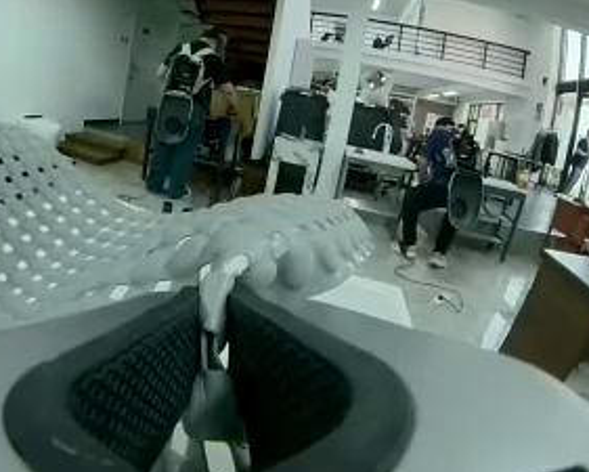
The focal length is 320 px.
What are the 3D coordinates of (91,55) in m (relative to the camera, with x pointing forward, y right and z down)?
(3.414, -2.915, -2.481)

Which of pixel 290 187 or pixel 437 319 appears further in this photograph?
pixel 290 187

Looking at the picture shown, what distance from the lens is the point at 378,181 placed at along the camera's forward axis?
3921mm

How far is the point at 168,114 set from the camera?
2.60 m

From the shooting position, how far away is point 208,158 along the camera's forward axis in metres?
3.71

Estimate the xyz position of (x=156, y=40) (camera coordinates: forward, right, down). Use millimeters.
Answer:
(4174, -2227, -3147)

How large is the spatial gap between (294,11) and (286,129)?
1806mm

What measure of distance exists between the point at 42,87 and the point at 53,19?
906 millimetres

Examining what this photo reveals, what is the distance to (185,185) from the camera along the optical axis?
126.62 inches

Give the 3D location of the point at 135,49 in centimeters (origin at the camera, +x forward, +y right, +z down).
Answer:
(420.6, -263.9, -305.1)

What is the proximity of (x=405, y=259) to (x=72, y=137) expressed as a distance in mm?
4448

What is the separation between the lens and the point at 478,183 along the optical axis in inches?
99.01

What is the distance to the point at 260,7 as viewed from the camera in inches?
145.60

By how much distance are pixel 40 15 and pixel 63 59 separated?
2.363 ft

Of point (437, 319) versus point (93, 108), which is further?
point (93, 108)

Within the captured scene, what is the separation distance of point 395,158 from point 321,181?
32.48 inches

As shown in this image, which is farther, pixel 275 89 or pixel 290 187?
pixel 275 89

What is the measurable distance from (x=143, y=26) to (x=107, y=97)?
55.64 inches

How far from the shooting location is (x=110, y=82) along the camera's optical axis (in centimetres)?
405.6

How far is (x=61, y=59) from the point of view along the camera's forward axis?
9.671 feet

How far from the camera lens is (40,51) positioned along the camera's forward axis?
256.9cm
